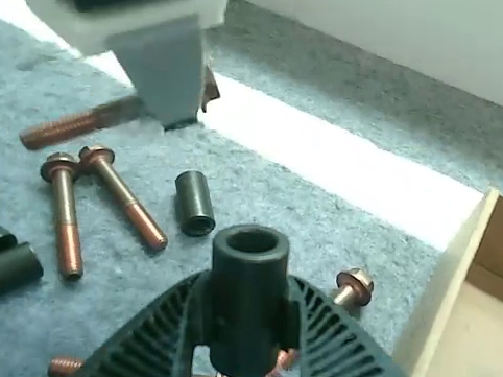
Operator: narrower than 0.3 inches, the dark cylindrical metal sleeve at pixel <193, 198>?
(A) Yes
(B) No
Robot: B
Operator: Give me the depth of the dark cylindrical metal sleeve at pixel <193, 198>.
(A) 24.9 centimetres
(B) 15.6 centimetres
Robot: A
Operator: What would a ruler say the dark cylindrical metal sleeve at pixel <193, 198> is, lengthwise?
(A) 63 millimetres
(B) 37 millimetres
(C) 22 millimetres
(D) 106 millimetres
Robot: B
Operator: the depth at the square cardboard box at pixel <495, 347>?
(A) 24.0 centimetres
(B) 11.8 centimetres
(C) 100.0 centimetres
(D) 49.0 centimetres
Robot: A
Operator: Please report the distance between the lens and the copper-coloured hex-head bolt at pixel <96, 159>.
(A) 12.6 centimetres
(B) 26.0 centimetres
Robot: B
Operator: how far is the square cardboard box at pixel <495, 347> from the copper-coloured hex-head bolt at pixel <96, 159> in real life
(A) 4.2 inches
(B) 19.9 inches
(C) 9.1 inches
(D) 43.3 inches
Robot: C
